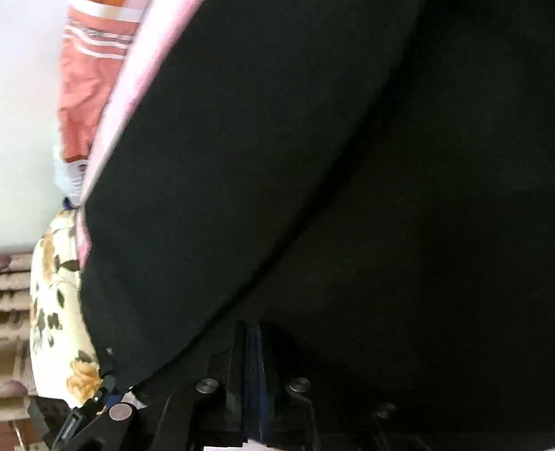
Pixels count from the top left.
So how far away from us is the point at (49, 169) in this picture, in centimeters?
63.4 cm.
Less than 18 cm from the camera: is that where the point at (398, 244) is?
Yep.
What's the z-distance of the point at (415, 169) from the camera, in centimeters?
10.0 cm.
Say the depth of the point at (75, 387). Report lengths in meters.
0.513 m.
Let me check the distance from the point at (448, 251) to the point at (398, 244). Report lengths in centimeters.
2.1 cm.
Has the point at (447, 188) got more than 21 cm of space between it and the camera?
Nope.
